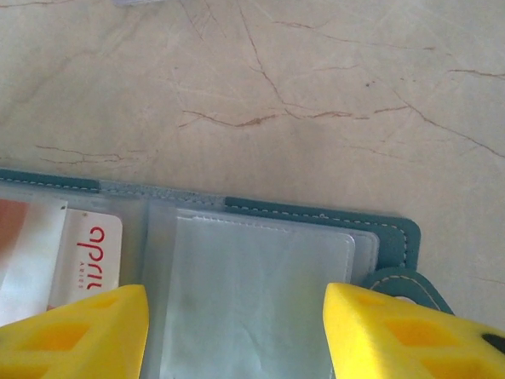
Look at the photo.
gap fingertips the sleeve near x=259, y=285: 16 millimeters
